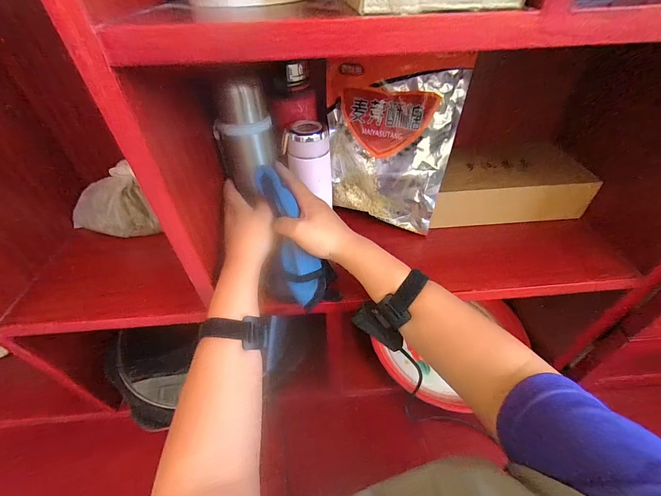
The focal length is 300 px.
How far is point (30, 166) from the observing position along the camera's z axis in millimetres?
456

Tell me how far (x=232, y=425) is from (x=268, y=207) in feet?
0.790

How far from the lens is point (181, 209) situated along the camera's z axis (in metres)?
0.300

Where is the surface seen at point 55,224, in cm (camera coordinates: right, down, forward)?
(-44.9, -3.8, 49.0)

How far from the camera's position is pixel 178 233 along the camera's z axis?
30.6 centimetres

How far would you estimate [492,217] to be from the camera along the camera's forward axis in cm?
60.4

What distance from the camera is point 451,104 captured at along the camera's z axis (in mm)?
401

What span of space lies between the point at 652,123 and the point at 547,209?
178 mm

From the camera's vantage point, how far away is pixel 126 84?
8.54 inches

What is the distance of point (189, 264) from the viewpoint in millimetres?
334

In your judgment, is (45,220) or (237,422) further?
(45,220)

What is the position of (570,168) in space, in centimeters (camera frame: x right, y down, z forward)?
(40.1, -13.2, 50.1)

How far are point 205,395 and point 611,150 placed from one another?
62.6 centimetres

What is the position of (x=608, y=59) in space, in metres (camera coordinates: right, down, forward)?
(0.360, -0.244, 0.389)

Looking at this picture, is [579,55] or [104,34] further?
[579,55]

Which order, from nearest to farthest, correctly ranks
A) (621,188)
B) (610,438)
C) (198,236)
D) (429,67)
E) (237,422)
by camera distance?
(610,438), (237,422), (198,236), (429,67), (621,188)

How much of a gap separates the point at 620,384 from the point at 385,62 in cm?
71.5

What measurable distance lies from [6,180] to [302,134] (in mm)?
422

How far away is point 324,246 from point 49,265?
1.414 ft

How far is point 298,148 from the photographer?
0.412 meters

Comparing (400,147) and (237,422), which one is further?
(400,147)

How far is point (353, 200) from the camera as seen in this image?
505mm

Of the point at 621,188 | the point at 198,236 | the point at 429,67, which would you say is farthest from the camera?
the point at 621,188
